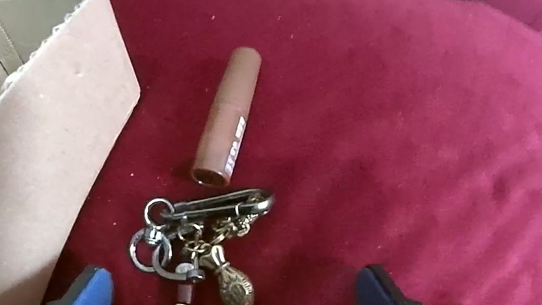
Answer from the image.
estimated depth of the brown tube (cm) = 12
